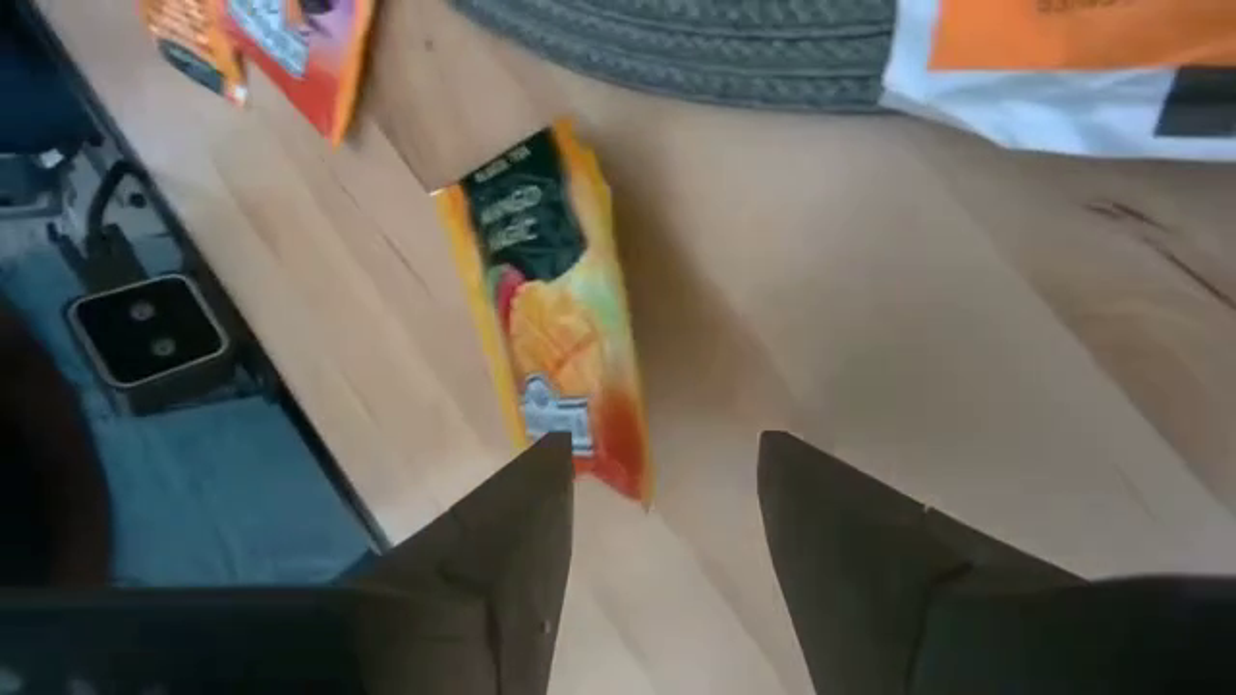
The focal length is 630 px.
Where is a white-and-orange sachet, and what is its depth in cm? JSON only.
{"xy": [1082, 60], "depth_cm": 6.8}
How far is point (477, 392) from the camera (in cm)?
17.8
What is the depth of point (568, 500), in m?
0.10
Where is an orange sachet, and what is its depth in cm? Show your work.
Location: (551, 319)
Edges: (507, 150), (616, 488)
Size in pixels = √((616 − 507)² + (488 − 150)²) = 355 px
Actual size ≈ 7.2 cm
Distance = focal length × actual size / size in pixels = 630 × 7.2 / 355 = 12.8 cm
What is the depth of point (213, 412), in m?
0.28
